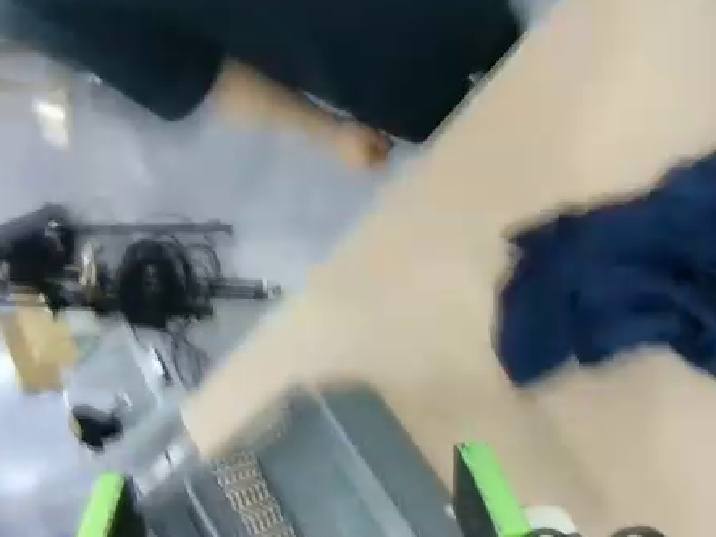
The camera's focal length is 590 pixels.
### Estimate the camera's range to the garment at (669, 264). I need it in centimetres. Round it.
Somewhere near 47 cm.

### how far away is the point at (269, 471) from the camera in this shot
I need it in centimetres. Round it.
That's 71 cm.

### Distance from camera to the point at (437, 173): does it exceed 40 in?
no

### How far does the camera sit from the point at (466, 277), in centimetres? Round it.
About 61 cm from the camera.

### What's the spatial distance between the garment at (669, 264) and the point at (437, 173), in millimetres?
It comes to 268 mm.

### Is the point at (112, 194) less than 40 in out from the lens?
no

